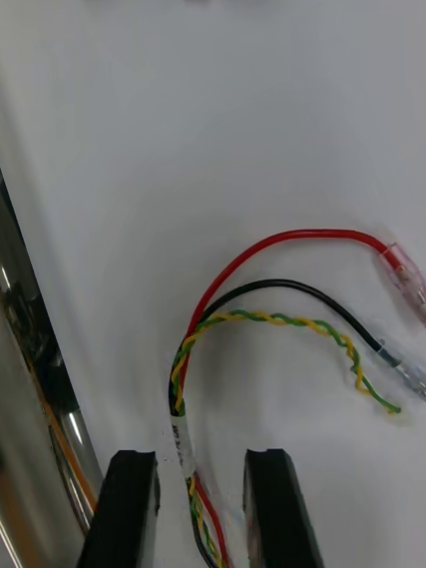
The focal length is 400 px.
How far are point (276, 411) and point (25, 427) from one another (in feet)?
0.228

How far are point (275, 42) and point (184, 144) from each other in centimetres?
2.9

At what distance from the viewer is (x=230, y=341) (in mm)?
107

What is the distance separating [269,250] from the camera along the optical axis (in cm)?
9.7

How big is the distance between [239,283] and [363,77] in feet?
0.175

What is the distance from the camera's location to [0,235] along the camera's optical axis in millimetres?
100

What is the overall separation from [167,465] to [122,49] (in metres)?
0.117

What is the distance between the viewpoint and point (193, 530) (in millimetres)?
134

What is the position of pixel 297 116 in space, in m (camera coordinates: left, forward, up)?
(-0.019, 0.086, 0.037)

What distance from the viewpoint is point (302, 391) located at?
110mm

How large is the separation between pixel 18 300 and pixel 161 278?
3.9 centimetres

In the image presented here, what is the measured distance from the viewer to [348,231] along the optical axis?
0.091m

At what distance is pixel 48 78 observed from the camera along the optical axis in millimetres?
89

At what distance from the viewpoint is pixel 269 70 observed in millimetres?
83

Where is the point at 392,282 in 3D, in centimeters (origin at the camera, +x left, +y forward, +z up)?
(-4.3, 9.6, 0.1)

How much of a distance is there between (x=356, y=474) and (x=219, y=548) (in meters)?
0.054

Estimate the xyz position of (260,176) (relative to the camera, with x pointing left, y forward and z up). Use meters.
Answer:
(-0.011, 0.091, 0.025)

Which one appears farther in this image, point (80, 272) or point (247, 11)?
point (80, 272)

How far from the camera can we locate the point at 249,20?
80mm

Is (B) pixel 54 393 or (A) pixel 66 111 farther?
(B) pixel 54 393

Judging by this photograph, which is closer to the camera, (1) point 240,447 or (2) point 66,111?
(2) point 66,111
